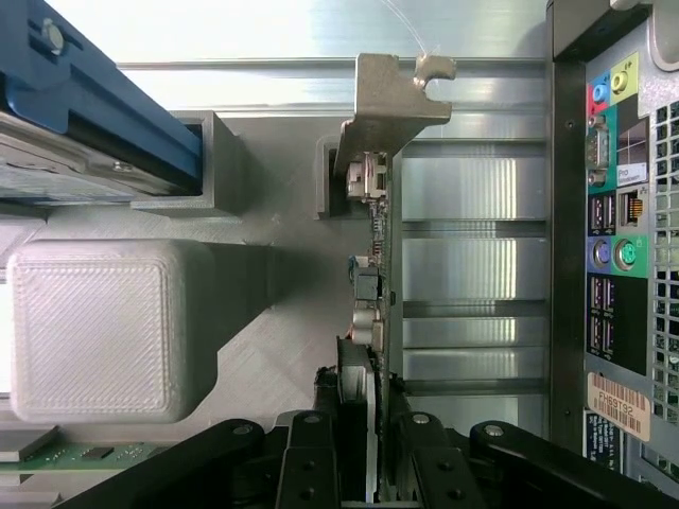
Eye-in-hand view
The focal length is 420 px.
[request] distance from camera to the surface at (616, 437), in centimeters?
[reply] Close to 19.2 centimeters.
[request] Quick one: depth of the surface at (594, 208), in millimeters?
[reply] About 183 millimeters.
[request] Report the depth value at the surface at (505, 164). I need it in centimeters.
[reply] I'd estimate 20.7 centimeters.
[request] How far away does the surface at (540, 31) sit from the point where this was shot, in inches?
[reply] The camera is 8.1 inches from the surface at (540, 31).
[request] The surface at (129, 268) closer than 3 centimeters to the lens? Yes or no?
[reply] No.
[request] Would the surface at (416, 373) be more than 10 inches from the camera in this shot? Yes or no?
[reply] No.
